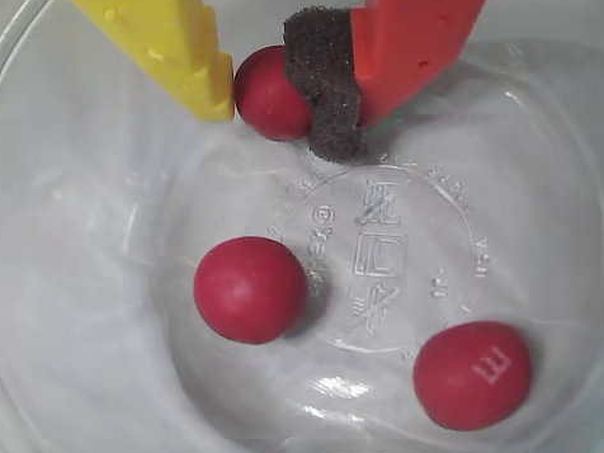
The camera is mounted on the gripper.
Query: distance camera point <404, 284>
Answer in a sentence.
Result: Along the camera's viewing axis, point <404, 284> is 10.4 centimetres out.
Query: Estimate how far point <388, 297> lies from point <413, 227> in the physical scene. Answer in a sentence.
Result: The direct distance between point <413, 227> and point <388, 297> works out to 2.5 centimetres.
Query: please estimate depth for point <400, 300>
Answer in a sentence.
Result: Point <400, 300> appears at a camera distance of 10.4 centimetres.
Query: need distance point <420, 236> to point <404, 284>
Answer in a sentence.
Result: Taking depth into account, point <420, 236> and point <404, 284> are 1.7 centimetres apart.
Query: Give me the range from the camera to point <413, 227>. Answer in a sentence.
Result: From the lens, point <413, 227> is about 10.8 centimetres away.
Query: How far from the camera would you say point <420, 236> is? Answer in a sentence.
Result: Relative to the camera, point <420, 236> sits at a depth of 10.7 centimetres.
Query: Tell me the distance from the viewpoint to point <388, 297>. Answer in a sentence.
Result: The range from the camera to point <388, 297> is 10.4 centimetres.
